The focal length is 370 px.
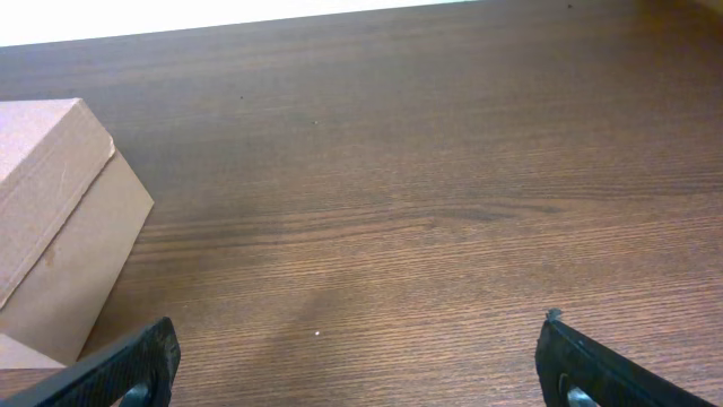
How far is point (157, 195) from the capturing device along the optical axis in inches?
12.27

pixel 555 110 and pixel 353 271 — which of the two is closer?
pixel 353 271

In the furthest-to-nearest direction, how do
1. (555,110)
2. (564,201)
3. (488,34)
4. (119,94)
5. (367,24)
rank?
(367,24) → (488,34) → (119,94) → (555,110) → (564,201)

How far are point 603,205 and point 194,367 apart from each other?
1.014 ft

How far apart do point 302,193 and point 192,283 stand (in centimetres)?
10.6

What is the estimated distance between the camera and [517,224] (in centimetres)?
27.3

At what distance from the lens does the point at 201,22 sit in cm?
54.1

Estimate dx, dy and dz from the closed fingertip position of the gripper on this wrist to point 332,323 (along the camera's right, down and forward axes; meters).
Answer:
(-0.016, 0.041, 0.134)

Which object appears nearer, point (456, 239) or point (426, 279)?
point (426, 279)

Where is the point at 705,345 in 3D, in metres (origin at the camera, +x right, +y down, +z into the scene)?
(0.200, 0.082, 0.210)

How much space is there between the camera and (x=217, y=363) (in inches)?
8.48

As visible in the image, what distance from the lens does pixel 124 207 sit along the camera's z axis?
26.8 centimetres

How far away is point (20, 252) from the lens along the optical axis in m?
0.18

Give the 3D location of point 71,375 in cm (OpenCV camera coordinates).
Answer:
(-5.1, 3.1, 6.5)

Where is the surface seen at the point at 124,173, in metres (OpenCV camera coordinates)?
(-0.172, -0.021, 0.268)

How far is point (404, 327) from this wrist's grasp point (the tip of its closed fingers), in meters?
0.14

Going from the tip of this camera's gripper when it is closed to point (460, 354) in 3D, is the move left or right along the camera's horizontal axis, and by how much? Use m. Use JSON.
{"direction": "right", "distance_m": 0.060}

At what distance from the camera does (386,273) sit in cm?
25.1

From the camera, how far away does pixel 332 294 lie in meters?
0.24

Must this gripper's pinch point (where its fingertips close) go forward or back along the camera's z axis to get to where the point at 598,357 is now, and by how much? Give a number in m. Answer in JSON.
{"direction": "back", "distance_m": 0.022}

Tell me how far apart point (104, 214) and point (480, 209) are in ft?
0.89

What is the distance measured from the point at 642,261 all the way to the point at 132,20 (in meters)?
0.67

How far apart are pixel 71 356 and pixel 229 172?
6.74 inches

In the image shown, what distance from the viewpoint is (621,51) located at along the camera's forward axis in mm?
440

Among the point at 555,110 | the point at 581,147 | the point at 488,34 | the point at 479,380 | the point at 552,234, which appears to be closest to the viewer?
the point at 479,380

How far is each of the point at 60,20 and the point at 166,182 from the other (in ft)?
1.32

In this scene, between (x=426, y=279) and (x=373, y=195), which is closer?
(x=426, y=279)
